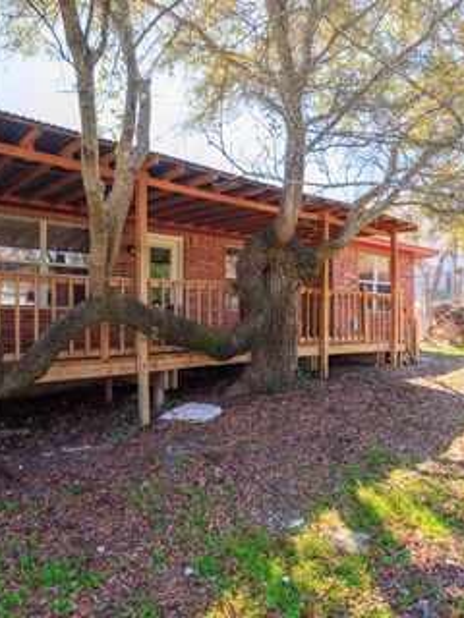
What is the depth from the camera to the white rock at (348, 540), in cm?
349.3
